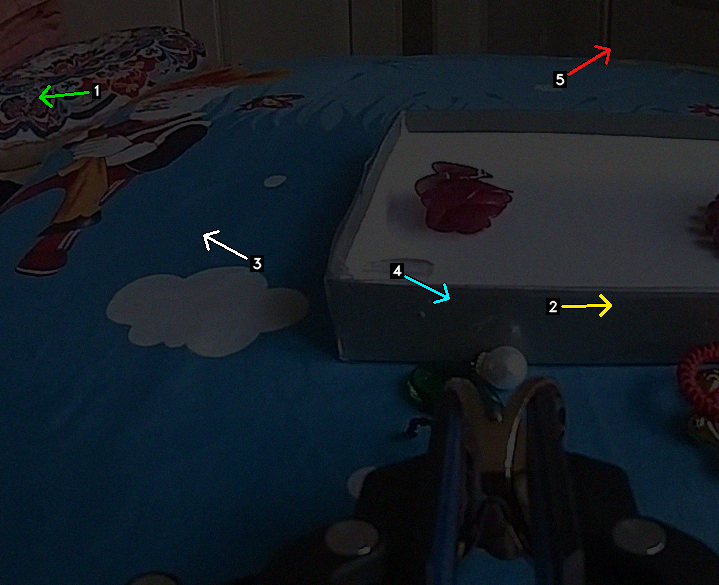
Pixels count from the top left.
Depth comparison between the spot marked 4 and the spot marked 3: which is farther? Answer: the spot marked 3
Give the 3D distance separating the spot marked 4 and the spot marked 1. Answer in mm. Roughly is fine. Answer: 669 mm
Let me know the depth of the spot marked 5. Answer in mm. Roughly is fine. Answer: 758 mm
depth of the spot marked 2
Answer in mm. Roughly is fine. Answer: 191 mm
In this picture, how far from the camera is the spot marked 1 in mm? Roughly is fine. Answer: 681 mm
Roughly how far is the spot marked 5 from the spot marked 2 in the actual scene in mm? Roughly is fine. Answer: 692 mm
